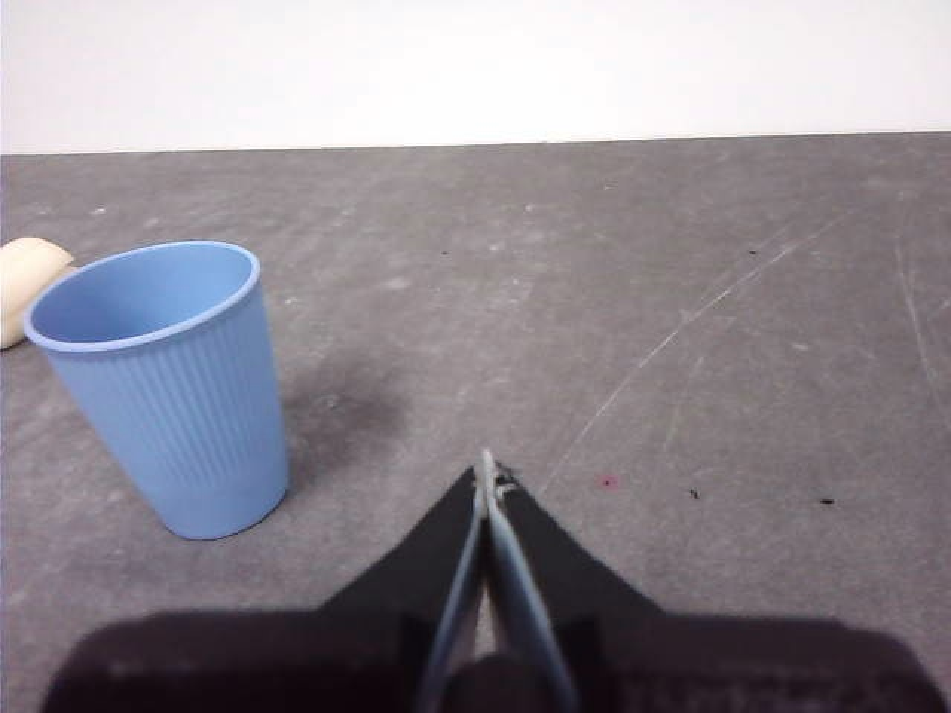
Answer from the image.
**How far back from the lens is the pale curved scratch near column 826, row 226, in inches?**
approx. 19.5 in

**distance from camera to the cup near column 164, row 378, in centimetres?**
approx. 23.4 cm

